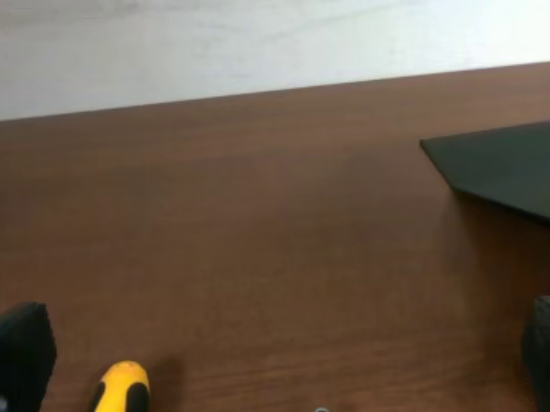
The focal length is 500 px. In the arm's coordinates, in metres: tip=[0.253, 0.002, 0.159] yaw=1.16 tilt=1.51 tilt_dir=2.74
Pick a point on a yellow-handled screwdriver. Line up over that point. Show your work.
Yellow-handled screwdriver: at (121, 402)
Going straight down, the gripper lands: below the image
Gap right in the image ≈ -0.094 m
Gap up in the image ≈ 0.080 m
Image right, in the arm's axes = (cos(yaw), sin(yaw)) = (cos(1.16), sin(1.16)) = (0.399, 0.917)
Image up, in the arm's axes = (-sin(yaw), cos(yaw)) = (-0.917, 0.399)
Move = gap right × image right + gap up × image up = -0.094 × (0.399, 0.917) + 0.080 × (-0.917, 0.399) = (-0.111, -0.054) m
Goal = tip + move = (0.253, 0.002) + (-0.111, -0.054) = (0.142, -0.052) m
Length of the move = √((-0.111)² + (-0.054)²) = 0.123 m
Lined up before the move (within 0.02 m)? 0.123 ≥ 0.02, so no
